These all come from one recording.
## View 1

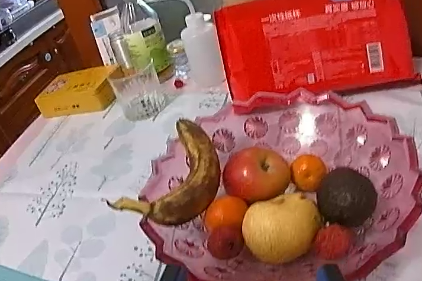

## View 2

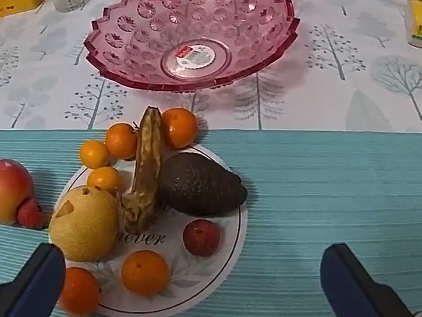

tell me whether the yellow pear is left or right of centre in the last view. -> left
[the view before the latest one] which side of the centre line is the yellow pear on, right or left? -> right
